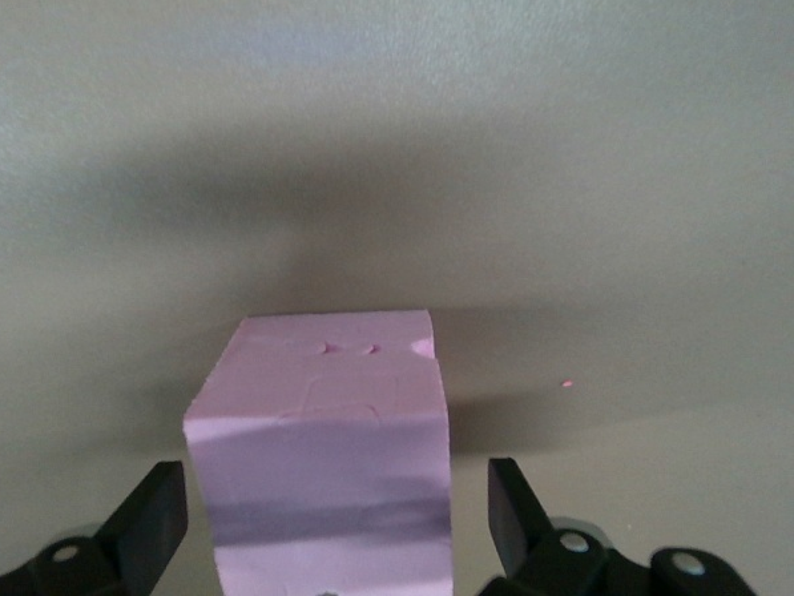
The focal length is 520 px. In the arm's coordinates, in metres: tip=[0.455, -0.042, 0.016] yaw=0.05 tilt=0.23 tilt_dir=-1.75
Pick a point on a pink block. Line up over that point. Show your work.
Pink block: pixel (317, 423)
Spot straight below the gripper: (337, 466)
Gap right in the picture ≈ 0.001 m
Gap up in the picture ≈ 0.043 m
Picture right, in the arm's axes = (cos(yaw), sin(yaw)) = (cos(0.05), sin(0.05)) = (0.999, 0.050)
Picture up, in the arm's axes = (-sin(yaw), cos(yaw)) = (-0.050, 0.999)
Move = gap right × picture right + gap up × picture up = 0.001 × (0.999, 0.050) + 0.043 × (-0.050, 0.999) = (-0.001, 0.043) m
Target = tip + move = (0.455, -0.042) + (-0.001, 0.043) = (0.454, 0.001) m
Length of the move = √((-0.001)² + 0.043²) = 0.043 m
Lined up before the move (within 0.02 m)? 0.043 ≥ 0.02, so no
